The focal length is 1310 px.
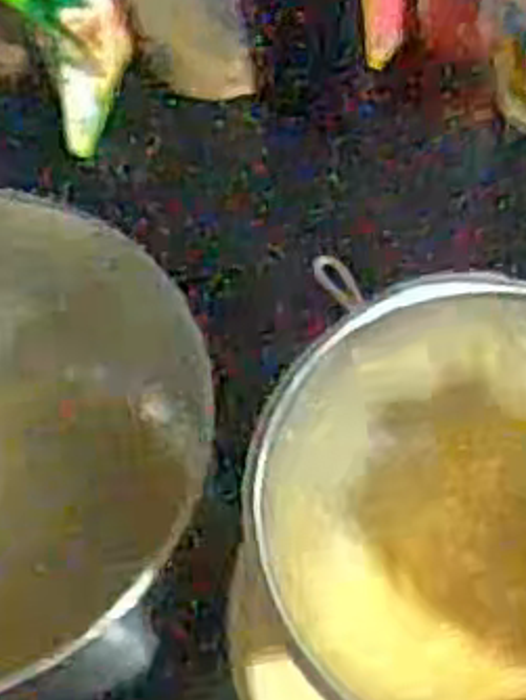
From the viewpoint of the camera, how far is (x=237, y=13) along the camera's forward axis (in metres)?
0.718

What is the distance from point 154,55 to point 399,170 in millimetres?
151

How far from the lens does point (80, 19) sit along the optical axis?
0.697m

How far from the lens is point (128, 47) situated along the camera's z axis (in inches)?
29.13

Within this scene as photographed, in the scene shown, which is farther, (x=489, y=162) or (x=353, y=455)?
(x=489, y=162)

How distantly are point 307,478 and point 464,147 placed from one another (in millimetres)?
315

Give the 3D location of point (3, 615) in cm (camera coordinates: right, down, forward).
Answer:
(-13.3, 13.7, 69.3)

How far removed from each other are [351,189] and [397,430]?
0.978ft

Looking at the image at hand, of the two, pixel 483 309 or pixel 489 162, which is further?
pixel 489 162

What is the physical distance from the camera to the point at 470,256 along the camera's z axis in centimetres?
74.4

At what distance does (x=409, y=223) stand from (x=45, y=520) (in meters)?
0.261

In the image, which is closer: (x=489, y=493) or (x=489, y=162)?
(x=489, y=493)

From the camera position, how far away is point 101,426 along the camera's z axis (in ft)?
2.349

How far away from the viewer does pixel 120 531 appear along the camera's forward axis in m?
0.718

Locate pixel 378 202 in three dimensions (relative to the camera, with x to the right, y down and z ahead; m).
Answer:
(0.067, -0.085, 0.756)

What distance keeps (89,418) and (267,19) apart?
0.238 metres

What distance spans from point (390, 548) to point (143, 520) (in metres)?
0.265

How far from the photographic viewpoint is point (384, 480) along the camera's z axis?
1.583ft

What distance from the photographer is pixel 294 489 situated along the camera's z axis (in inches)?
18.94

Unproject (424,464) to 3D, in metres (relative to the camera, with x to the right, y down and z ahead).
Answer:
(0.060, 0.042, 0.484)

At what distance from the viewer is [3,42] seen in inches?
29.17
